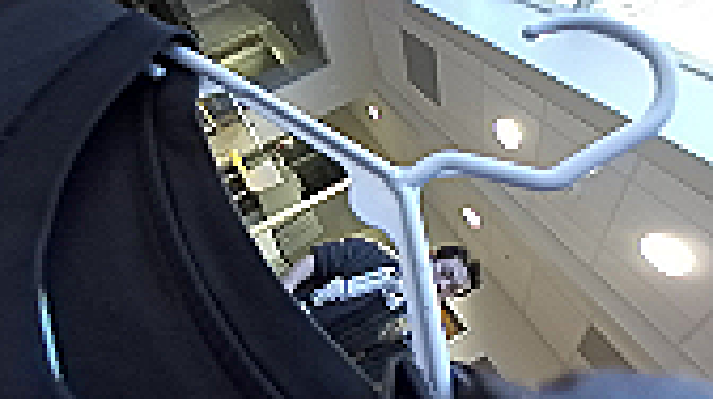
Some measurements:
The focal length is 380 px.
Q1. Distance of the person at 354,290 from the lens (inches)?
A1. 47.6

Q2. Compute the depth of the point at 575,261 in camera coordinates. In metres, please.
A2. 2.672

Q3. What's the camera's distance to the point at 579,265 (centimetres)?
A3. 264.7

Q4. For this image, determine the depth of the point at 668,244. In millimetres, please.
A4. 1931

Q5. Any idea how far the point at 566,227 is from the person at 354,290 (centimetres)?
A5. 207.0

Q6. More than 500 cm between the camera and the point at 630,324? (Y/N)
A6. N

